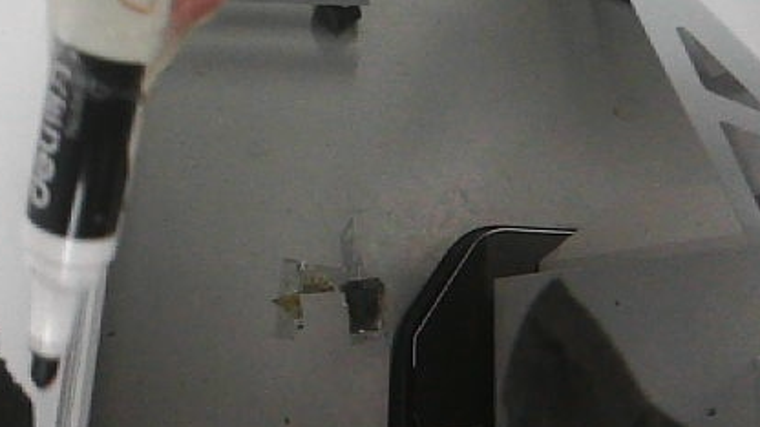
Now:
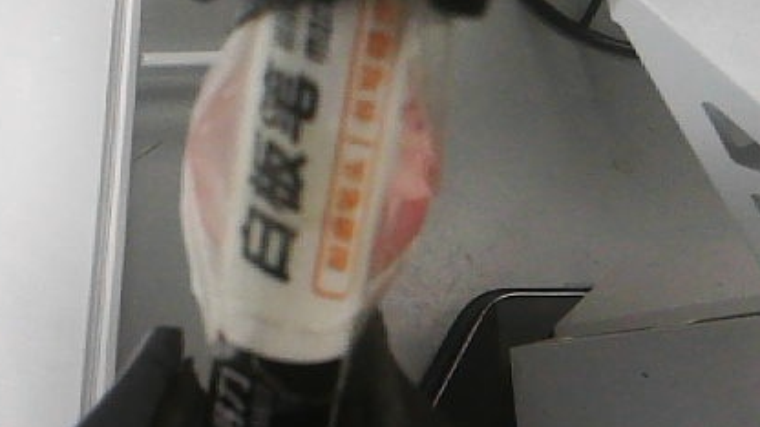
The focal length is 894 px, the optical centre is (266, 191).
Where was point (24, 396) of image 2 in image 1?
[19, 267]
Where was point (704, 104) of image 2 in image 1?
[678, 30]
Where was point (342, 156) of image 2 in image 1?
moved
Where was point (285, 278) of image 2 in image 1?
moved
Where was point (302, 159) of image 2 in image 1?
moved
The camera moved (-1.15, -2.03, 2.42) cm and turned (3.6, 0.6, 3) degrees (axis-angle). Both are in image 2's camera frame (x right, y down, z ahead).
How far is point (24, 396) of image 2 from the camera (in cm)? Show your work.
Same point in image 1: (19, 267)
Lens distortion: small
Corrected for the turn = (19, 267) rotated by (-3.6, -0.6, -3) degrees = (13, 338)
Disparity in y = 338 - 396 = -58 px
Pixels from centre = 338 - 191 = 147 px
Depth = (focal length * move down - pixels from centre * move ahead) / disparity = (894 * (-2.03) - 147 * 2.42) / (-58) = (-1814.82 - 355.74) / (-58) = -2170.56 / (-58) = 37.4 cm
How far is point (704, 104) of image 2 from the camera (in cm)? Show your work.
Same point in image 1: (678, 30)
Lens distortion: small
Corrected for the turn = (678, 30) rotated by (-3.6, -0.6, -3) degrees = (655, 67)
Disparity in x = 655 - 704 = -49 px
Pixels from centre = 655 - 266 = 389 px
Depth = (focal length * move right - pixels from centre * move ahead) / disparity = (894 * (-1.15) - 389 * 2.42) / (-49) = (-1028.1 - 941.38) / (-49) = -1969.48 / (-49) = 40.2 cm
